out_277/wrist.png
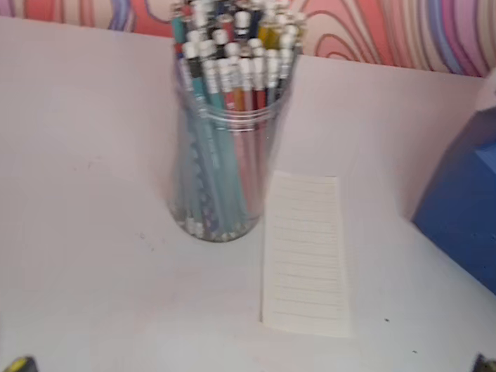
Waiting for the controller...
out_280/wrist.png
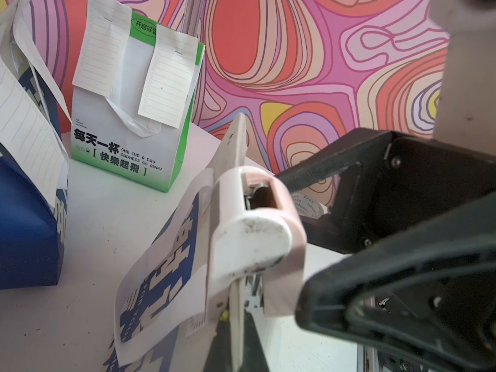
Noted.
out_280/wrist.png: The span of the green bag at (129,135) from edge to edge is 200 mm.
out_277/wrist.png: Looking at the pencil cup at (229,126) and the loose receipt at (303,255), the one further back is the loose receipt.
